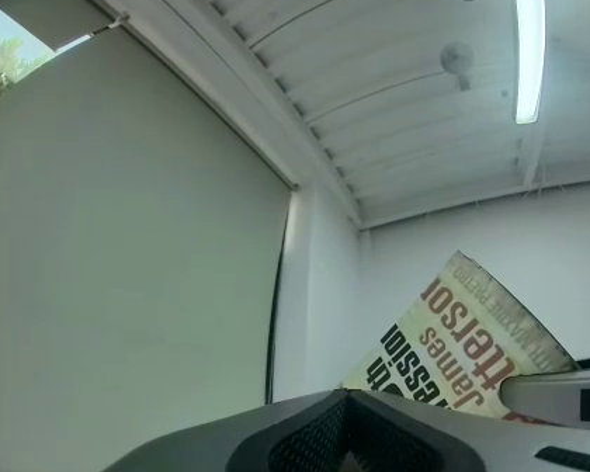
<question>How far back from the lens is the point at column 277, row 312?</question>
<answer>~1.37m</answer>
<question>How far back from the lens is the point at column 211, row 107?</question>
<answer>~1.42m</answer>
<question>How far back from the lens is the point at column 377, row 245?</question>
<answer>~2.46m</answer>
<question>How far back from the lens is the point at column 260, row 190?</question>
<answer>~1.66m</answer>
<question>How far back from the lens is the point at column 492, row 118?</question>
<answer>~1.30m</answer>
